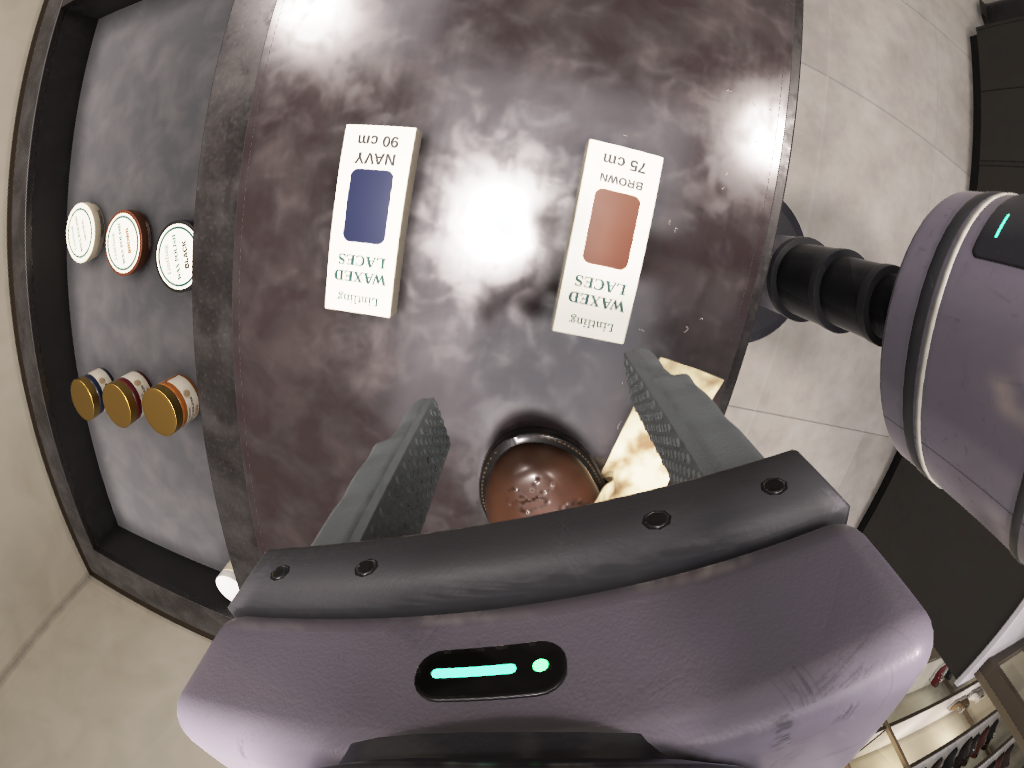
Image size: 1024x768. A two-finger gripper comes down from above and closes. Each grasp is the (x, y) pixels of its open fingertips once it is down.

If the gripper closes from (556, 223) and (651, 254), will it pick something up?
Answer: Yes

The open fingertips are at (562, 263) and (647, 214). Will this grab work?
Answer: No

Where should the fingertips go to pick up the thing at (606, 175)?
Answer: [[552, 231], [654, 253]]

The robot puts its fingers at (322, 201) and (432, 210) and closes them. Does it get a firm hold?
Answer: Yes

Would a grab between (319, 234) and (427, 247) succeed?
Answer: Yes

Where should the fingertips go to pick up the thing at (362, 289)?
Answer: [[327, 215], [423, 225]]

